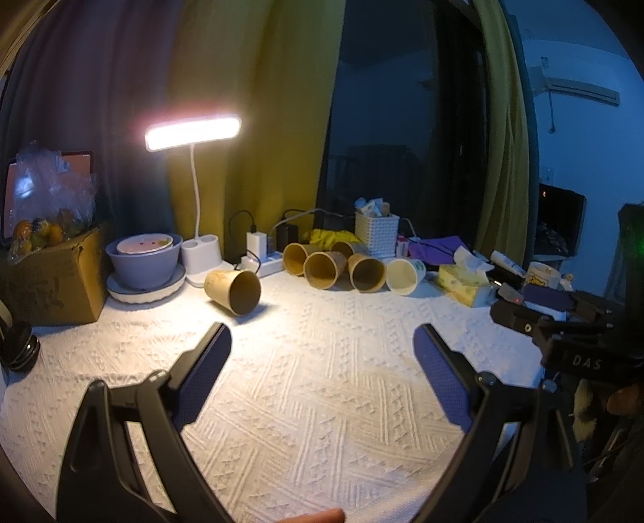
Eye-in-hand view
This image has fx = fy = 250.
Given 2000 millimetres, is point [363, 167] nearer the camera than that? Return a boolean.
True

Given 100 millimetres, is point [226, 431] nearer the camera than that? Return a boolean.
False

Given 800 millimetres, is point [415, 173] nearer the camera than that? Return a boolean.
False

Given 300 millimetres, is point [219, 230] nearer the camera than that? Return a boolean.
False

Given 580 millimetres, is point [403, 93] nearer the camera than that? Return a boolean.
False

